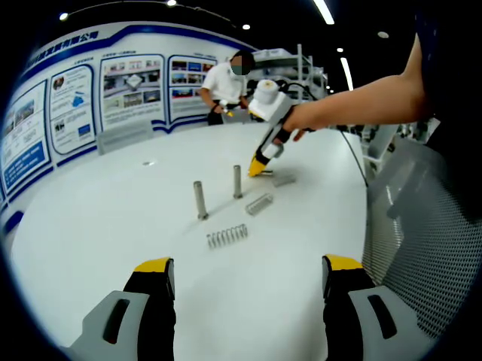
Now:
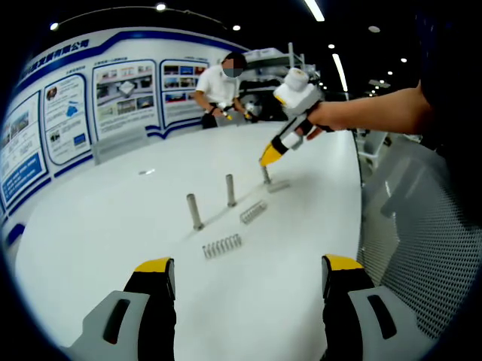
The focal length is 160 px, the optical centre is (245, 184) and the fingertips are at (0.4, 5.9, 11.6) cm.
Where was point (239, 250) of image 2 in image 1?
[244, 241]
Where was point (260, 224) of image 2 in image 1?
[266, 217]
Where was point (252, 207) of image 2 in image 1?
[258, 200]
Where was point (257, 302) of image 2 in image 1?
[261, 296]
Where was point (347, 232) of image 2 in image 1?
[352, 229]
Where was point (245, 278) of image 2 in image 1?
[249, 270]
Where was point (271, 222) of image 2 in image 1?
[276, 216]
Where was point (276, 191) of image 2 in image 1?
[282, 185]
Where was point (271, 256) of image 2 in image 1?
[276, 249]
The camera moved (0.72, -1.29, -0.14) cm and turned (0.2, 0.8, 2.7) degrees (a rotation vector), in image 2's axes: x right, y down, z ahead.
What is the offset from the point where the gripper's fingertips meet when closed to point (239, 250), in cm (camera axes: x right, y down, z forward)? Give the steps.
Same point in image 1: (244, 241)
Lens distortion: small
Corrected for the turn = (244, 241) rotated by (-0.2, -0.8, -2.7) degrees = (244, 242)
Parallax in y = 242 - 250 = -8 px, too small to triangulate
Depth ≈ 19.5 cm
Right of the camera ≈ -0.7 cm
Down from the camera ≈ 8.5 cm
From the fingertips = (right, down, depth) - fingertips = (-0.7, 8.5, 19.5) - (0.4, 5.9, 11.6) = (-1.1, 2.6, 7.9) cm
Between the fingers? no
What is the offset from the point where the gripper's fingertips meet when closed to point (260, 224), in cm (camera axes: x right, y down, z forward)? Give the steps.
Same point in image 1: (266, 217)
Lens distortion: small
Corrected for the turn = (266, 217) rotated by (-0.2, -0.8, -2.7) degrees = (265, 217)
Parallax in y = 217 - 224 = -7 px, too small to triangulate
Depth ≈ 23.8 cm
Right of the camera ≈ 2.4 cm
Down from the camera ≈ 6.1 cm
From the fingertips = (right, down, depth) - fingertips = (2.4, 6.1, 23.8) - (0.4, 5.9, 11.6) = (2.0, 0.2, 12.2) cm
Between the fingers? no
